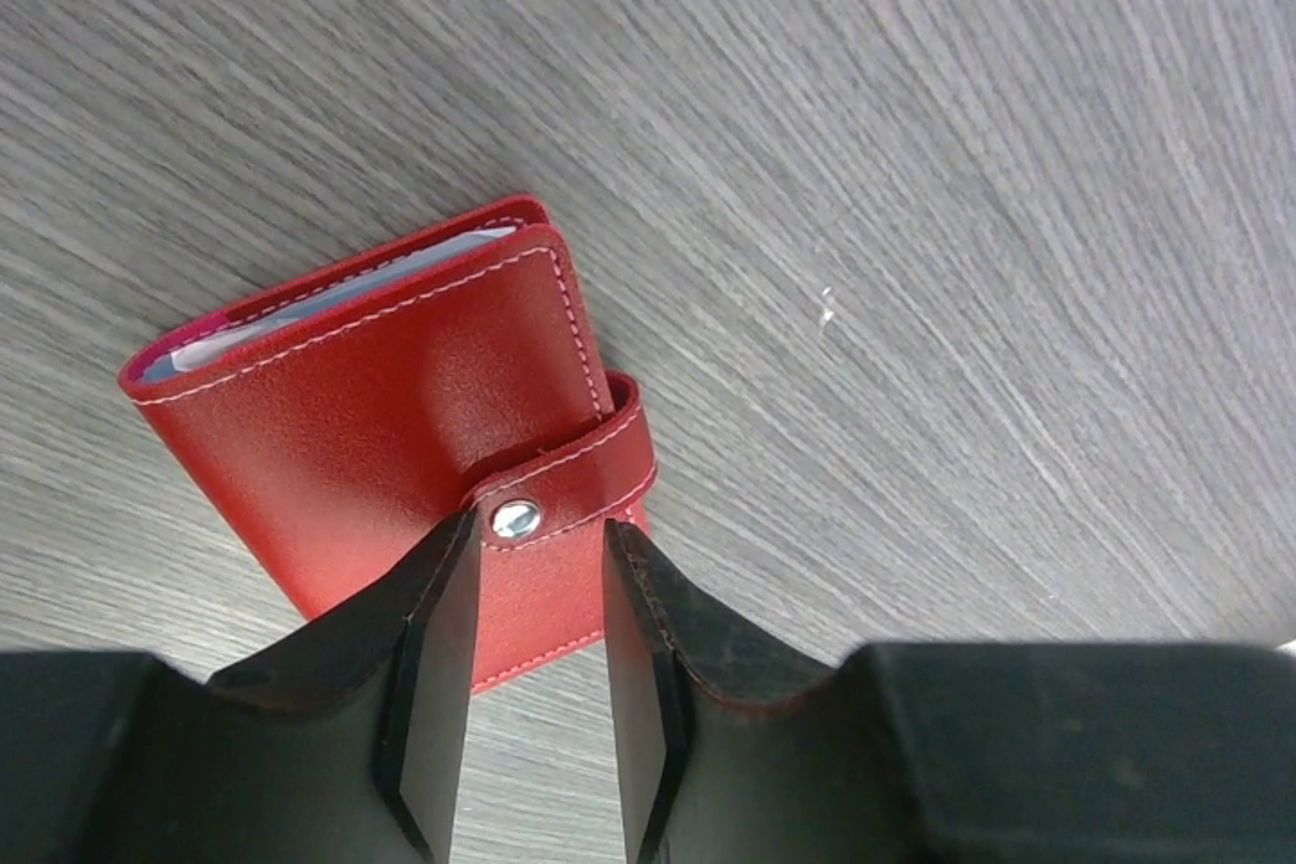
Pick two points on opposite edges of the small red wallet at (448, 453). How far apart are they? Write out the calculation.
Actual span ≈ 7.2 cm
Edges: (252, 551), (610, 373)
Span in the image = √((610 − 252)² + (551 − 373)²) = 400 px
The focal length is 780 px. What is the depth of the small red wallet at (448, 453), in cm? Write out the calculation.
Depth = focal length × actual span / span in the image = 780 × 7.2 / 400 = 14.0 cm
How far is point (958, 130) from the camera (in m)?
0.154
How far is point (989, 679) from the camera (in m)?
0.033
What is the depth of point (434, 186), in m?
0.132
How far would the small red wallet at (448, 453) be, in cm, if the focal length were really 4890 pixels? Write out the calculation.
Depth = focal length × actual span / span in the image = 4890 × 7.2 / 400 = 88.0 cm
